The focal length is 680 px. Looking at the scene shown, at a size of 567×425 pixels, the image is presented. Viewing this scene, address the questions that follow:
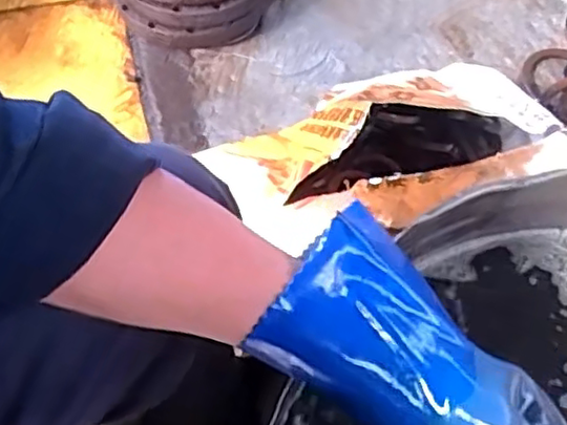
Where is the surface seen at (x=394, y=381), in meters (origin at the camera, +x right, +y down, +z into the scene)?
(0.060, 0.087, 0.376)

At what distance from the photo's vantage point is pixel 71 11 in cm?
106.2

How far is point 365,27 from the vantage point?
3.401ft

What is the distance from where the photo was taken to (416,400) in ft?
1.23

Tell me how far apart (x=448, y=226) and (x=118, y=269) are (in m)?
0.28

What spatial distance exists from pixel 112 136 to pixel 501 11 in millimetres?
881

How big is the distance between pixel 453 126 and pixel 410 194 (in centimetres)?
26.3

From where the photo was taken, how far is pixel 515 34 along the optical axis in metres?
1.04

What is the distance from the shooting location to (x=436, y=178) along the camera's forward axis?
2.047 ft

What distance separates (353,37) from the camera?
1.03m

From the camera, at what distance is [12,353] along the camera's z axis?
1.282 feet

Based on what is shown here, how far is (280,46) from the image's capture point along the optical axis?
1016 millimetres

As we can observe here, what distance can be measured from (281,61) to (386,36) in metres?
0.17

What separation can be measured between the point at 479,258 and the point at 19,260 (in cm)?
37.1

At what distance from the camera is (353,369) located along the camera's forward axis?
0.38 m

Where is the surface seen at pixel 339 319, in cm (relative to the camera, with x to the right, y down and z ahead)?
(3.1, 5.5, 37.3)

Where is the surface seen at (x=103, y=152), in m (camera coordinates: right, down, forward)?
(-0.090, -0.032, 0.347)
